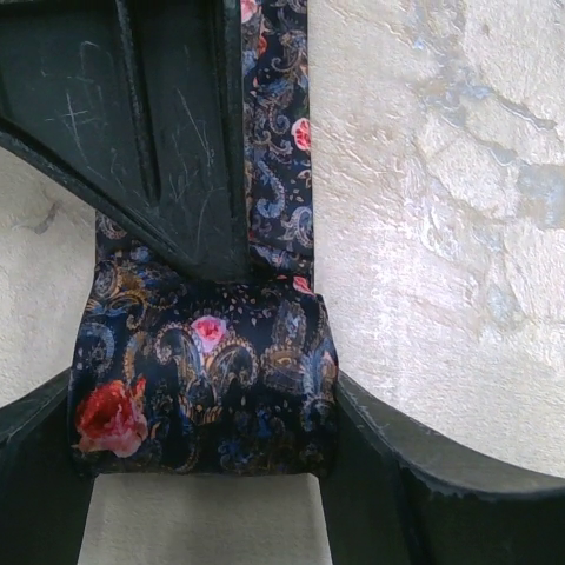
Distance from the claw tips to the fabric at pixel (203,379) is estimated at 3.6 cm.
